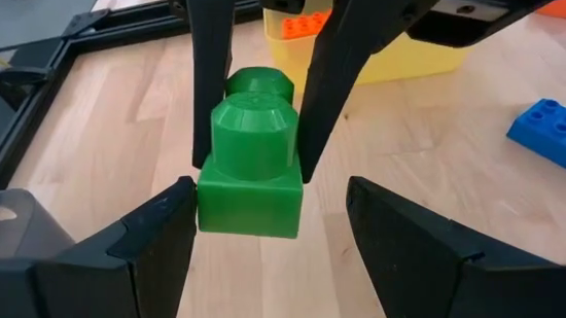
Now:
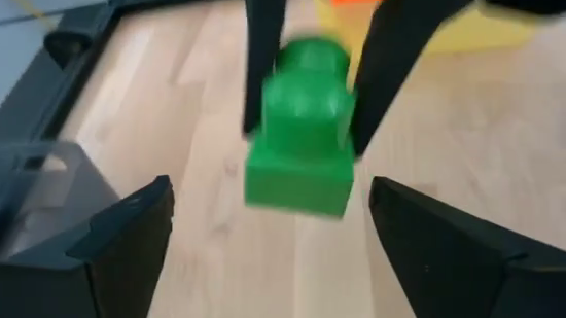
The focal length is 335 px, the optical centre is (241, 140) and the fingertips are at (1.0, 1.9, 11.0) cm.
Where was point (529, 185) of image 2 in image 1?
[474, 201]
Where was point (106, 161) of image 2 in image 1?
[61, 207]
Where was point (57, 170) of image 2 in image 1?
[6, 220]
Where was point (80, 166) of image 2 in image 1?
[32, 214]
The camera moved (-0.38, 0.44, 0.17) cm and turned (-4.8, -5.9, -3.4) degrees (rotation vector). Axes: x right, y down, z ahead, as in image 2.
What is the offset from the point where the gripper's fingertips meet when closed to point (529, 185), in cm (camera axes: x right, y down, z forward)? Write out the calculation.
Same point in image 1: (474, 201)
Lens distortion: small
Without the rotation = (474, 201) rotated by (4.8, 5.9, 3.4) degrees = (522, 192)
Parallax in x = 522 - 529 = -7 px, too small to triangulate
Depth: about 20.6 cm
Right of the camera: about 18.0 cm
Down from the camera: about 2.8 cm
From the fingertips = (right, down, depth) - fingertips = (18.0, 2.8, 20.6) - (1.0, 1.9, 11.0) = (17.0, 0.9, 9.6) cm
Would the fingertips close on that exact spot? no
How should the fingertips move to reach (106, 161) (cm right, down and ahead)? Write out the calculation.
Same point in image 1: (61, 207)
Lens distortion: small
Without the rotation = (61, 207) rotated by (4.8, 5.9, 3.4) degrees = (102, 167)
Parallax in y = 167 - 161 = 6 px, too small to triangulate
Depth: about 31.0 cm
Right of the camera = (x - centre x) * depth / focal length = (106 - 241) * 31.0 / 335 = -12.5 cm
Down from the camera = (y - centre y) * depth / focal length = (161 - 140) * 31.0 / 335 = 1.9 cm
From the fingertips = (right, down, depth) - fingertips = (-12.5, 1.9, 31.0) - (1.0, 1.9, 11.0) = (-13.5, 0.0, 20.0) cm
Would the fingertips close on that exact spot? no
